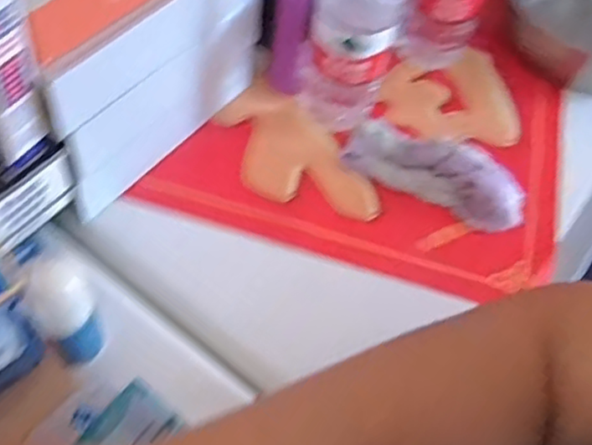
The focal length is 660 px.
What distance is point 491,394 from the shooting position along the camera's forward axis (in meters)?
0.335

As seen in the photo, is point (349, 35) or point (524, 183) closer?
point (349, 35)

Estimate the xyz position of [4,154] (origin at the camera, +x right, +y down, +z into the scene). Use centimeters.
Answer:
(-18.4, -4.3, 40.4)

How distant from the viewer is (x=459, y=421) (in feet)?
1.084

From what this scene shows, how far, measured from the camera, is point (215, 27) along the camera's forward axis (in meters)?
0.494

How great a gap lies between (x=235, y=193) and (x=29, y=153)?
172 millimetres

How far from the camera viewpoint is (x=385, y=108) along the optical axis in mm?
603

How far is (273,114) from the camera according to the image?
22.88 inches

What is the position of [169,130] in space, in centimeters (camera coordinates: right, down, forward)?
(-10.1, -7.4, 51.8)

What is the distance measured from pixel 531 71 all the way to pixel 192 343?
402 millimetres

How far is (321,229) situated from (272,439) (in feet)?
0.786

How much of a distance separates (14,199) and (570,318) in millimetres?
336

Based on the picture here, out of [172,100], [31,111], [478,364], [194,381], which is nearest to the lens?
[478,364]

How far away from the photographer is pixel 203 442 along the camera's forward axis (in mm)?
302

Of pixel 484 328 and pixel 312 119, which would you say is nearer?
pixel 484 328

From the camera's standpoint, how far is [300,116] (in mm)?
584

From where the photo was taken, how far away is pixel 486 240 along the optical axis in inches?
20.94

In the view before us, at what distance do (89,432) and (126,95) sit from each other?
0.237 m

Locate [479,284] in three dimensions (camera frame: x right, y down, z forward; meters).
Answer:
(0.137, 0.046, 0.514)

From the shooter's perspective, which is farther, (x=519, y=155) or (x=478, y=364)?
(x=519, y=155)

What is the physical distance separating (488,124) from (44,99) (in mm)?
384

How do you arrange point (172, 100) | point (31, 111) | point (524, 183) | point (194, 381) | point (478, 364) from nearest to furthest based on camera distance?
point (478, 364), point (31, 111), point (194, 381), point (172, 100), point (524, 183)

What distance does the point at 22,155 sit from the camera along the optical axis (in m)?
0.414
